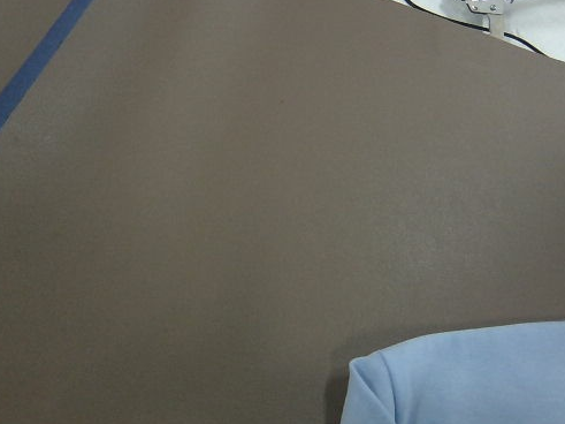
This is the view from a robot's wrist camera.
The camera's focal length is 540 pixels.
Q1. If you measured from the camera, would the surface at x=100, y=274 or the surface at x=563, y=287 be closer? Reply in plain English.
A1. Between the surface at x=100, y=274 and the surface at x=563, y=287, the lens is nearest to the surface at x=100, y=274.

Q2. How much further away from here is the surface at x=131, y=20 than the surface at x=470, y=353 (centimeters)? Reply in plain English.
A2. The depth of the surface at x=131, y=20 minus the depth of the surface at x=470, y=353 comes out to 4.9 centimetres.

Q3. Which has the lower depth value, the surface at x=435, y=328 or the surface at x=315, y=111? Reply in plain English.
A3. Weighing the surface at x=435, y=328 against the surface at x=315, y=111 for camera distance, the nearer is the surface at x=435, y=328.

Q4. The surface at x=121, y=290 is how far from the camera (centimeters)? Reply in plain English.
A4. The distance between the lens and the surface at x=121, y=290 is 21.5 centimetres.

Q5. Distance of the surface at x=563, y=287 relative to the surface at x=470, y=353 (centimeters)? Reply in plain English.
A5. The distance of the surface at x=470, y=353 from the surface at x=563, y=287 is about 6.9 centimetres.

